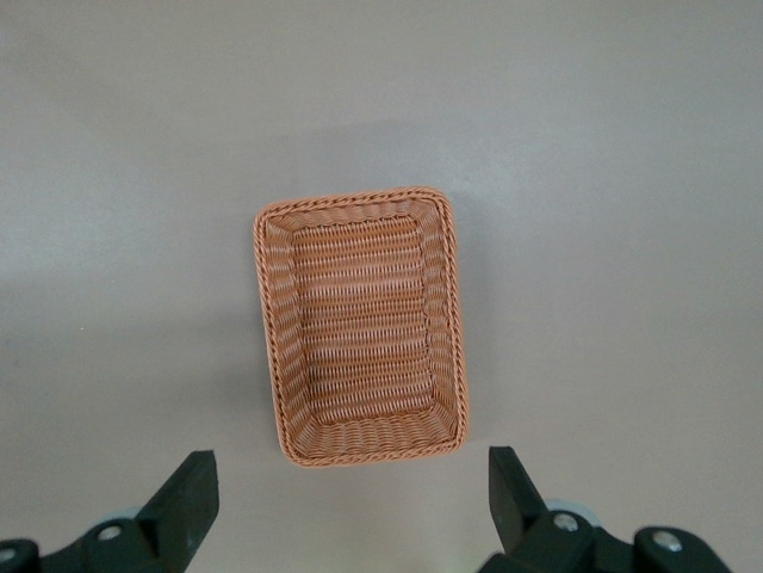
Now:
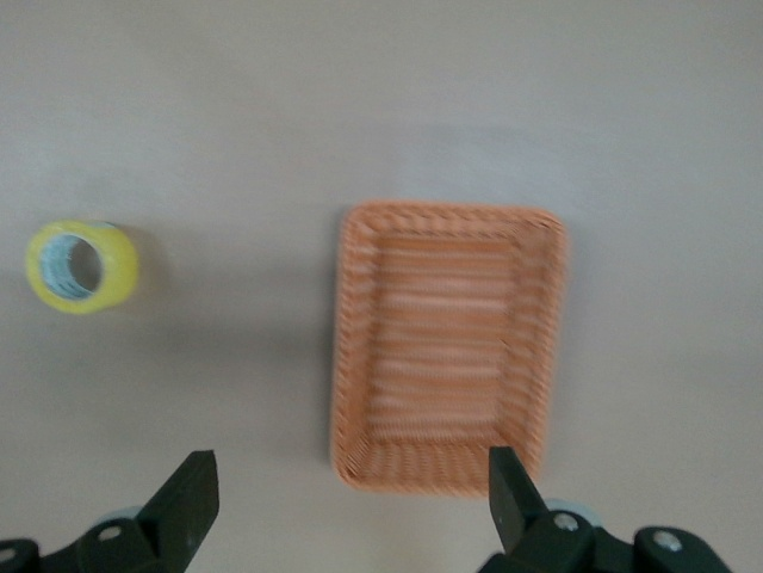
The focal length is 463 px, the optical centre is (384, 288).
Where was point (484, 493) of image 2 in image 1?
[428, 456]
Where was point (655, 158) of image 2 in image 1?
[526, 125]
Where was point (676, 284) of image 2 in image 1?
[569, 235]
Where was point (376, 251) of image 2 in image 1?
[290, 248]
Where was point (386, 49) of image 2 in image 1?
[270, 68]
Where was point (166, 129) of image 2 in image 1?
[87, 170]
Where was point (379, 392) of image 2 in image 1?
[318, 377]
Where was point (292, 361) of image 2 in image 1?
[235, 361]
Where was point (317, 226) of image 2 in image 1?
[236, 235]
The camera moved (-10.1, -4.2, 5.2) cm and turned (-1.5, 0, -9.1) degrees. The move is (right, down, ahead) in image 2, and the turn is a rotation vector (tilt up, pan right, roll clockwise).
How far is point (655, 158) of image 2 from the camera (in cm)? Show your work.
Same point in image 1: (526, 125)
Lens distortion: small
With the camera's turn undone = (526, 125) rotated by (1.5, 0, 9.1) degrees = (552, 136)
Shift in x = 552 - 655 = -103 px
Pixels from centre = 552 - 384 = 168 px
Depth = (focal length × move right - pixels from centre × move ahead) / shift = (463 × (-10.1) - 168 × 5.2) / (-103) = (-4676.3 - 873.6) / (-103) = -5549.9 / (-103) = 53.9 cm
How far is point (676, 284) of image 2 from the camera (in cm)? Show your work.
Same point in image 1: (569, 235)
Lens distortion: small
With the camera's turn undone = (569, 235) rotated by (1.5, 0, 9.1) degrees = (576, 253)
Shift in x = 576 - 676 = -100 px
Pixels from centre = 576 - 384 = 192 px
Depth = (focal length × move right - pixels from centre × move ahead) / shift = (463 × (-10.1) - 192 × 5.2) / (-100) = (-4676.3 - 998.4) / (-100) = -5674.7 / (-100) = 56.7 cm
